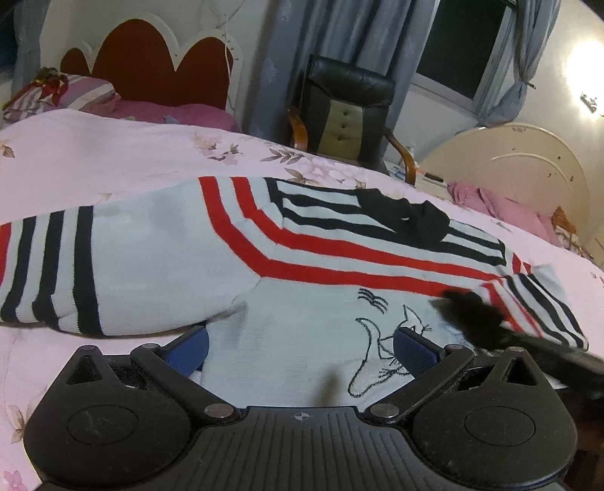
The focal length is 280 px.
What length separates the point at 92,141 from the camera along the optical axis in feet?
1.068

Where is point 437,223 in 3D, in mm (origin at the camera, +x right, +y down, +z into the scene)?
(200, -62, 380)

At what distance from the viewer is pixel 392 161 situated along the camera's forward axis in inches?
62.76

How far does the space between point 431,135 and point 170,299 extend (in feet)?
5.837

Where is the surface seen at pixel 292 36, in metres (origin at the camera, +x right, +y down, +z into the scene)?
(-0.039, -1.130, 1.065)

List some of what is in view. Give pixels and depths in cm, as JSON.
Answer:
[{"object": "cream round headboard", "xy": [529, 166], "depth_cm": 139.9}, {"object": "small white sweater", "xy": [302, 317], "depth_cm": 21.7}, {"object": "black chair", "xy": [347, 113], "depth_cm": 119.3}, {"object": "pink bedspread", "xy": [94, 159], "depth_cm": 30.0}, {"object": "red heart-shaped headboard", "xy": [151, 68], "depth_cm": 115.4}]

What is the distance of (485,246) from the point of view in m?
0.376

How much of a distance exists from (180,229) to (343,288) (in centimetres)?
15.9

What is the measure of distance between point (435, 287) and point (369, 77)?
49.06 inches

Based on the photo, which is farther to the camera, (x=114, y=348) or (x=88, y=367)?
(x=114, y=348)

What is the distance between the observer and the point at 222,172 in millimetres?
347

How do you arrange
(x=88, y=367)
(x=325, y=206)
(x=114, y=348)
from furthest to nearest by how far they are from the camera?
1. (x=325, y=206)
2. (x=114, y=348)
3. (x=88, y=367)

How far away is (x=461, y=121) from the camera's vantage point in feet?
4.592

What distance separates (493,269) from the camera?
340 mm

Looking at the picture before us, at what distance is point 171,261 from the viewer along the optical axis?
0.725ft

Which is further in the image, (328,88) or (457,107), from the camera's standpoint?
(457,107)

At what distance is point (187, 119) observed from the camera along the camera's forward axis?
1.203 metres

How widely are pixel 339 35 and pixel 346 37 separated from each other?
0.042 m
